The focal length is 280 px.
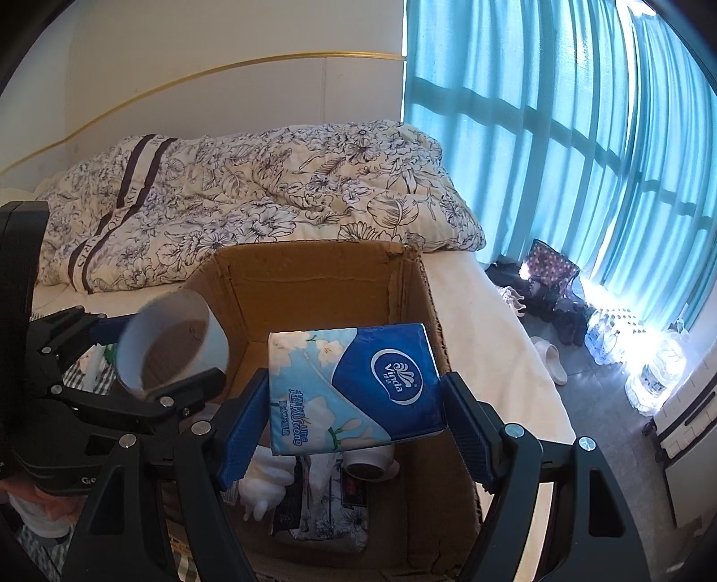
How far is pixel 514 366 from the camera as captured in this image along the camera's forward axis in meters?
0.33

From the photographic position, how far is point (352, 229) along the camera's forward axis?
18.08 inches

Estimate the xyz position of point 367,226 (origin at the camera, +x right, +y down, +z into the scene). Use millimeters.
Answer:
(16, -125, 455)

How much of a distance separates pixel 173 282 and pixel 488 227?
1.48m

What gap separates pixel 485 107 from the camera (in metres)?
0.97

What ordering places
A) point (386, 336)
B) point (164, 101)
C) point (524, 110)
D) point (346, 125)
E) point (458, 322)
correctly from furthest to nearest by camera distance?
point (524, 110) > point (164, 101) > point (346, 125) > point (458, 322) > point (386, 336)

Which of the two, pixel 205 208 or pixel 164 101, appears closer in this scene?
pixel 205 208

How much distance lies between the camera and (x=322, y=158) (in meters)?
0.61

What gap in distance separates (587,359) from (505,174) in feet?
3.54

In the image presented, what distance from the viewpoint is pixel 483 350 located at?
351mm

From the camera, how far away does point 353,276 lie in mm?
293

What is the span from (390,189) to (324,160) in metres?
0.20

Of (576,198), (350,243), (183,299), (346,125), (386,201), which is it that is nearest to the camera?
(183,299)

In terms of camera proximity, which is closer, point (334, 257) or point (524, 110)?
point (334, 257)

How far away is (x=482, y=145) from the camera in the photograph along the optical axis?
1.10 metres

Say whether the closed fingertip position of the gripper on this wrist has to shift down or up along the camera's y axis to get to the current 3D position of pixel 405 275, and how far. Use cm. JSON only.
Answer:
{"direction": "up", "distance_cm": 6.2}

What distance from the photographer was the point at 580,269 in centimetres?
149.6

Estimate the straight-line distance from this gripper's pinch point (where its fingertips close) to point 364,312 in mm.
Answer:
196

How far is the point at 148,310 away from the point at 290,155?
60.0cm

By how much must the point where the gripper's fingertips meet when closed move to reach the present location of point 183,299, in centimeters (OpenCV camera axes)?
(-12.0, -3.7, 3.3)

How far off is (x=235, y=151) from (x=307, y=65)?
1.839ft

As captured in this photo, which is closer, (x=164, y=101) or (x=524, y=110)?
(x=164, y=101)

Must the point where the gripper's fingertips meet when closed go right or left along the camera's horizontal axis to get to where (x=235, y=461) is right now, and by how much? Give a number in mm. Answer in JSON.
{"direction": "left", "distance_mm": 37}

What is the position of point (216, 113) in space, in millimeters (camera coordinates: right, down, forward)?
(-629, -834, 903)

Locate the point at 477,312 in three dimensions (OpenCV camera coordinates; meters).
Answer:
(0.189, 0.019, 0.413)

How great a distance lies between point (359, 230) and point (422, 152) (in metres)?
0.37

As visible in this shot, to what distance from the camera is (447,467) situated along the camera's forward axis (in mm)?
132
